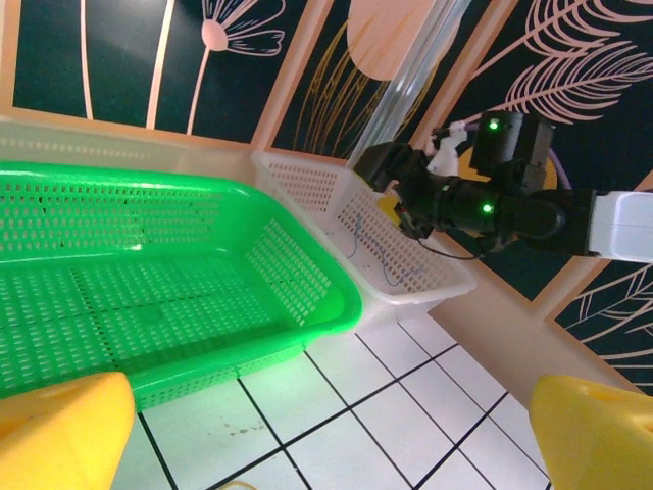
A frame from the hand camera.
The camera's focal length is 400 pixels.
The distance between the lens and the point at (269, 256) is 0.53 m.
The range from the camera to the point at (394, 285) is 0.71 m.
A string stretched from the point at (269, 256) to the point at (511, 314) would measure 0.42 m.
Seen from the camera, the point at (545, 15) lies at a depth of 0.61 m.
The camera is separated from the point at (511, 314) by 0.67 m.
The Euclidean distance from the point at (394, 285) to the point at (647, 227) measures 0.43 m.
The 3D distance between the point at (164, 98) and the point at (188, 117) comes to 0.04 m.
